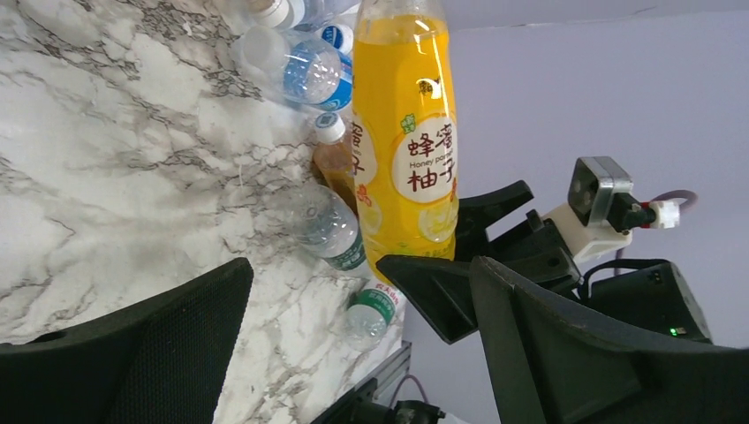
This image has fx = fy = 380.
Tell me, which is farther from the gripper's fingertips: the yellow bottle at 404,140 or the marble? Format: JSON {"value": "marble"}
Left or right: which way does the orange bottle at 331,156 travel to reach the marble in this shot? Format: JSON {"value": "left"}
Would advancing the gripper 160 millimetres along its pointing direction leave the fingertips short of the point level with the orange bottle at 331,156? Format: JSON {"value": true}
